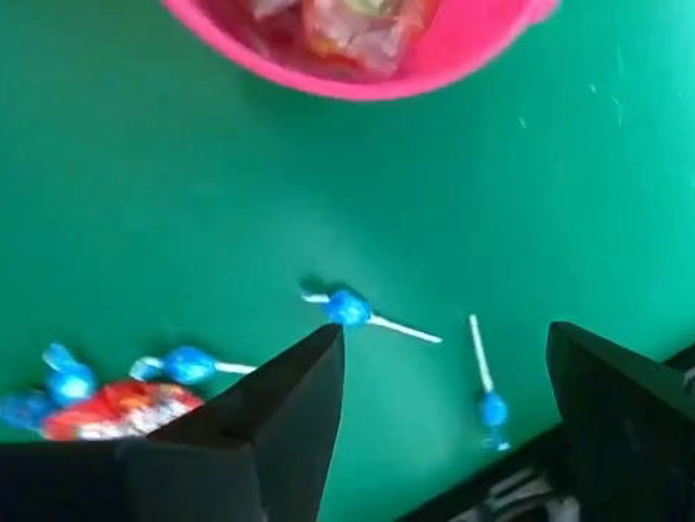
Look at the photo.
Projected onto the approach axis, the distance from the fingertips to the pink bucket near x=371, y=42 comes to 4.1 inches.
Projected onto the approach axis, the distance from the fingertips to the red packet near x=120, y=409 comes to 4.6 inches.
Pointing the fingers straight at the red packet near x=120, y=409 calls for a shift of 6.7 inches left and 4.4 inches down.
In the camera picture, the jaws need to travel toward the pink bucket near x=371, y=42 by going up.
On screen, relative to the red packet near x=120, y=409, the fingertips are higher.
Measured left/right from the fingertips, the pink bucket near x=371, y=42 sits 1.0 inches left.
